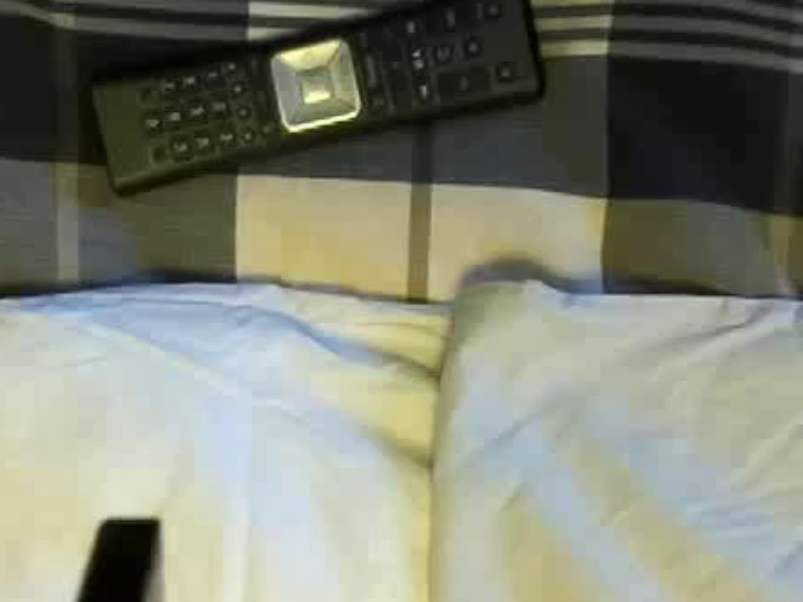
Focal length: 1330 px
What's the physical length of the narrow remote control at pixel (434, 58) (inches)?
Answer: 7.3 in.
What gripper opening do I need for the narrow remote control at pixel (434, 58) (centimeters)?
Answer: 4.4 cm.
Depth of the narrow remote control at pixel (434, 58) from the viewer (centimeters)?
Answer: 55.3 cm.
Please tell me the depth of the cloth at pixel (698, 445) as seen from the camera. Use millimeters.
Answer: 532 mm.
